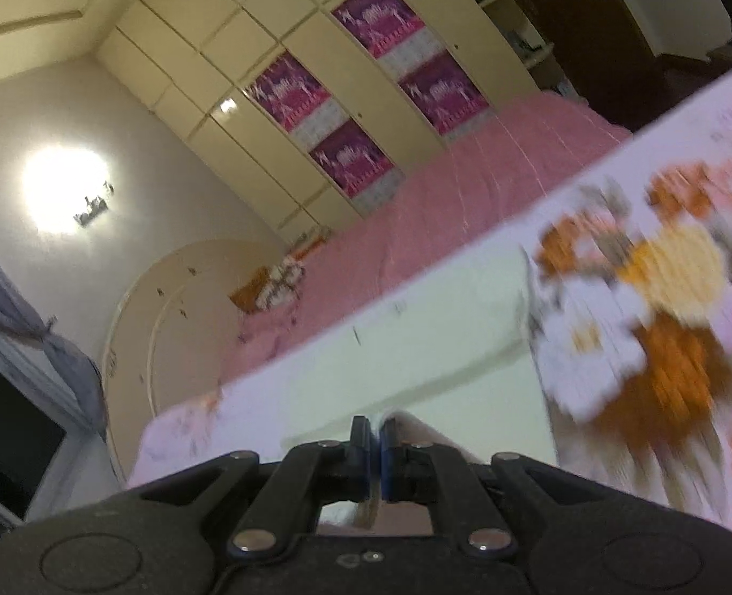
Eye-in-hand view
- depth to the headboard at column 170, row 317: 177 centimetres
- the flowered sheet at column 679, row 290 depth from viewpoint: 27 centimetres
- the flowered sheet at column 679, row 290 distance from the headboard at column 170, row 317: 194 centimetres
